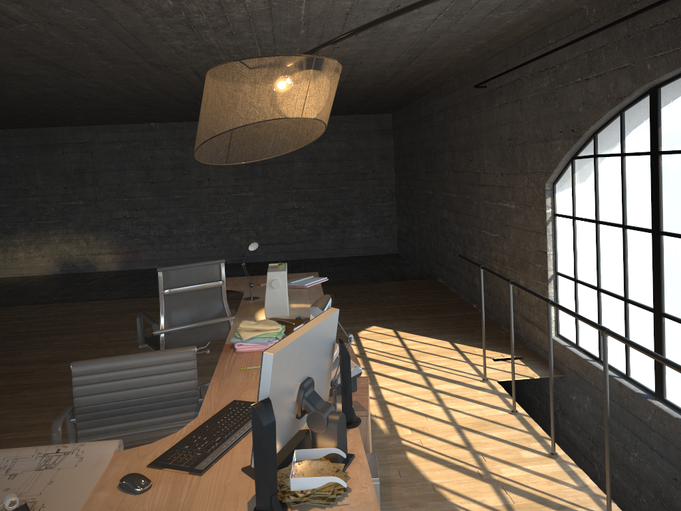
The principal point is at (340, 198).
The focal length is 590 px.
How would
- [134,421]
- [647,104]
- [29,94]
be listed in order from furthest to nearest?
1. [647,104]
2. [29,94]
3. [134,421]

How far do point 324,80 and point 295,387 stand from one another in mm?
854

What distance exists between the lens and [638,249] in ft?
60.4

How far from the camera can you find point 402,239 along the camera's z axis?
10.4 meters

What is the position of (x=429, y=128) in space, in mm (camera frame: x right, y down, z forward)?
(1208, -948, 7987)

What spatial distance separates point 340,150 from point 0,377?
22.9 feet

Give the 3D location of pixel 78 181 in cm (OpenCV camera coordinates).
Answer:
(-464, -29, 1041)

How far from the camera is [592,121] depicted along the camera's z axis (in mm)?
3693

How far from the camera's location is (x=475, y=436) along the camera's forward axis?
11.0 feet

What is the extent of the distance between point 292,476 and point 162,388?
3.50 feet

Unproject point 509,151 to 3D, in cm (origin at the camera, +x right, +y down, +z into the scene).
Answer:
(147, -41, 510)

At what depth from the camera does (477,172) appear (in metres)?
6.03

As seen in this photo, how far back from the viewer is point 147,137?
412 inches

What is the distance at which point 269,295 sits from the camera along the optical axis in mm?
3362

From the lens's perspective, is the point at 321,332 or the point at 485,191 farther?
the point at 485,191

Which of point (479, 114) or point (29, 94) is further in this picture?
point (29, 94)

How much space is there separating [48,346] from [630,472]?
4.98 meters

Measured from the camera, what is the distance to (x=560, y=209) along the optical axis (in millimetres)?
26120

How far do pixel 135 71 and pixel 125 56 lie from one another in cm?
70

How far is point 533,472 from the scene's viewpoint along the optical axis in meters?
2.95

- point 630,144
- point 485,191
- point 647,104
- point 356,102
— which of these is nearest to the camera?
point 485,191

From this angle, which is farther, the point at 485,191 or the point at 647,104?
the point at 647,104

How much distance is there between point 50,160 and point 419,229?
659 centimetres
